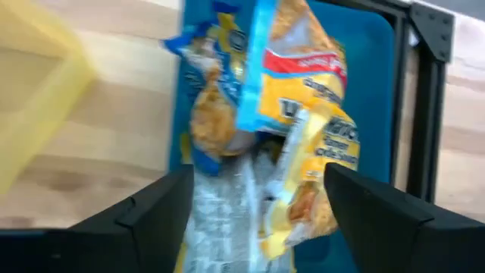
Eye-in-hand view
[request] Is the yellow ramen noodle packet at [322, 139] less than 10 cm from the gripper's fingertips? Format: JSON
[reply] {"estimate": true}
